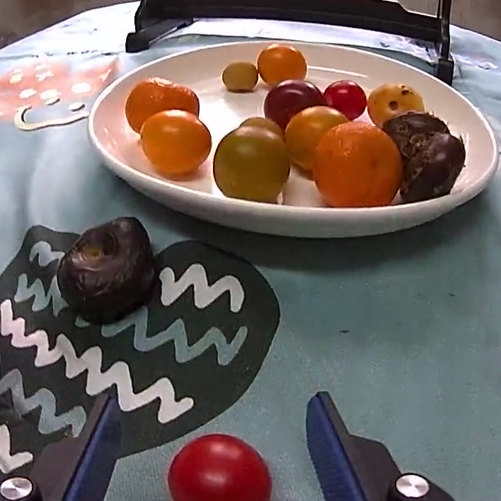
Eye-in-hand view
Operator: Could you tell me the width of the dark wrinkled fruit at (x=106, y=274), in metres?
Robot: The width across the dark wrinkled fruit at (x=106, y=274) works out to 0.043 m.
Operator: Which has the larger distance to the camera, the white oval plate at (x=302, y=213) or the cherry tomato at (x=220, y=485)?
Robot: Between the white oval plate at (x=302, y=213) and the cherry tomato at (x=220, y=485), the one lying at greater depth is the white oval plate.
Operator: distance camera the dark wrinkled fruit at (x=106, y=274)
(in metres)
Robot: Along the camera's viewing axis, the dark wrinkled fruit at (x=106, y=274) is 0.175 m out.
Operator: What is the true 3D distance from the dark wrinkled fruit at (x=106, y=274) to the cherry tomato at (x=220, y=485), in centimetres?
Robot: Going straight from the dark wrinkled fruit at (x=106, y=274) to the cherry tomato at (x=220, y=485) covers 9.9 cm.
